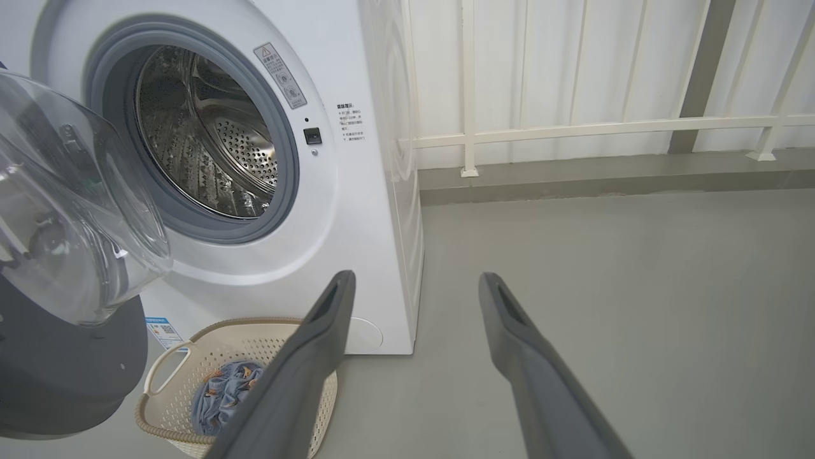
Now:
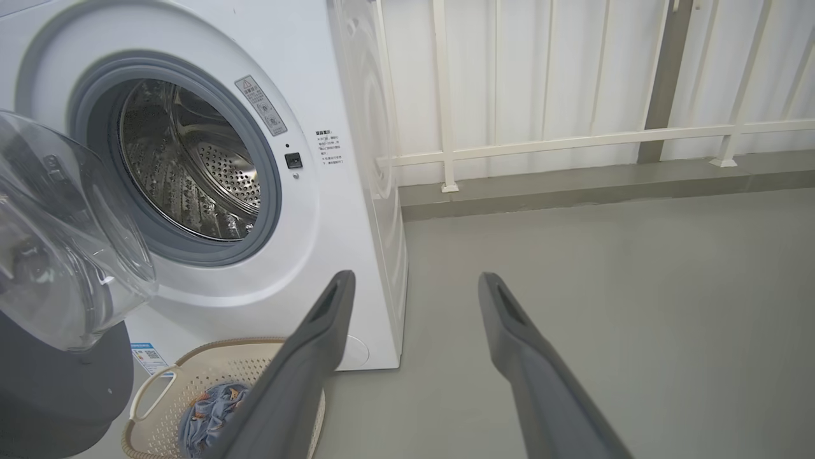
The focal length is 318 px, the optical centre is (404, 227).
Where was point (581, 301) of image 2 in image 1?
[604, 295]
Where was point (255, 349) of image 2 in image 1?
[269, 329]
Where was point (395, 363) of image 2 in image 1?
[408, 349]
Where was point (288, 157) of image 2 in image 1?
[307, 132]
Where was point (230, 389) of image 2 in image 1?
[244, 367]
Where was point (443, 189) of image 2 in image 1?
[462, 173]
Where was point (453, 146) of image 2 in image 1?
[474, 130]
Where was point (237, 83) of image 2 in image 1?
[256, 50]
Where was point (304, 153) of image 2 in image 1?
[324, 128]
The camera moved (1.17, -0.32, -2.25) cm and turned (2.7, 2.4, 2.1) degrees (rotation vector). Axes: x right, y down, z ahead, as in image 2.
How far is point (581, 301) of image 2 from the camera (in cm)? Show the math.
In image 1: (604, 295)
Lens distortion: small
Corrected for the turn = (604, 295) rotated by (-2.7, -2.4, -2.1) degrees = (590, 302)
Parallax in x = 590 - 581 = 9 px, too small to triangulate
Depth: about 74.1 cm
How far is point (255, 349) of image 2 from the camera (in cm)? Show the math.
In image 1: (269, 329)
Lens distortion: small
Corrected for the turn = (269, 329) rotated by (-2.7, -2.4, -2.1) degrees = (255, 353)
Parallax in y = 353 - 349 = 4 px, too small to triangulate
Depth: about 59.0 cm
